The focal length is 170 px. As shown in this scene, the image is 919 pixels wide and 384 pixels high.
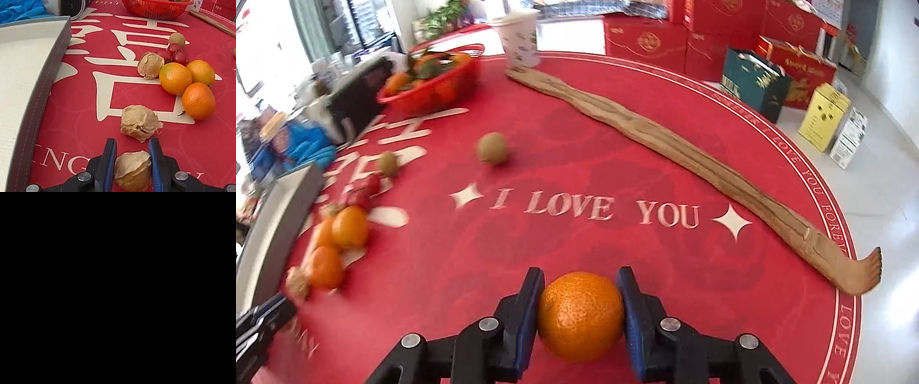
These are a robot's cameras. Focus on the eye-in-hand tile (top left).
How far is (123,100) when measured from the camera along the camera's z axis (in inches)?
6.88

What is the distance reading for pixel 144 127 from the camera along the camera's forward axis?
13.1 centimetres

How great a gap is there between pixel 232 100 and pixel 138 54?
0.461ft

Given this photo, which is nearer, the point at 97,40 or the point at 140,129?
the point at 140,129

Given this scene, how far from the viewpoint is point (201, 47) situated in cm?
26.1

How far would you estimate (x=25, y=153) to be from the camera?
4.45 inches

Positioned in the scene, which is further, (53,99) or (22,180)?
(53,99)

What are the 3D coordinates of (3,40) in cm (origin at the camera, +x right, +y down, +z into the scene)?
(-20.2, -9.6, 24.1)

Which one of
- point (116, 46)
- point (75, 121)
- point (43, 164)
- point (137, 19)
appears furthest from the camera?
point (137, 19)

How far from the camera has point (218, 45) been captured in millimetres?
275

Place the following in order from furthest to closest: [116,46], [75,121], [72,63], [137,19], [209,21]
[209,21] > [137,19] > [116,46] > [72,63] > [75,121]

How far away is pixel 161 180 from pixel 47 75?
14.4 cm

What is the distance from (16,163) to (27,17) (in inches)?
10.03

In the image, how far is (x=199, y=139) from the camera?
0.479 feet

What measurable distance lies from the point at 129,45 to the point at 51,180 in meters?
0.203

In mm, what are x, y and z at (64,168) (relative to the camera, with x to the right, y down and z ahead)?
(-44, 58, 125)

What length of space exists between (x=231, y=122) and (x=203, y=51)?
5.54 inches

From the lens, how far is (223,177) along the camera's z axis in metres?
0.118

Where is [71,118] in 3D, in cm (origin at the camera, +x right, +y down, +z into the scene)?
(-4.5, 2.1, 15.8)

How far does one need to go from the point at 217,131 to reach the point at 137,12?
272mm

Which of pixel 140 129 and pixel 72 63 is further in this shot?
pixel 72 63

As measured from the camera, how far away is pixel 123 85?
0.623 ft

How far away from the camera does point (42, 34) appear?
238mm
